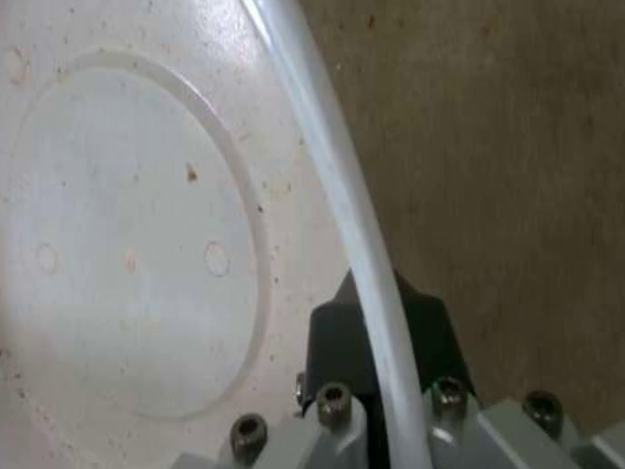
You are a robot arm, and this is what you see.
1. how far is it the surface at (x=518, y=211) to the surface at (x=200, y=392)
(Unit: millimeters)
614
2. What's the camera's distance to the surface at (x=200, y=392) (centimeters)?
18.7
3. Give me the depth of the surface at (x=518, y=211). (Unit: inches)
26.4
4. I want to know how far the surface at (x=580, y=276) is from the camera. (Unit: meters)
0.658
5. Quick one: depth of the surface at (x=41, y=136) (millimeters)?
182
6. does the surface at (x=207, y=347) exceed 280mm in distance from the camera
no
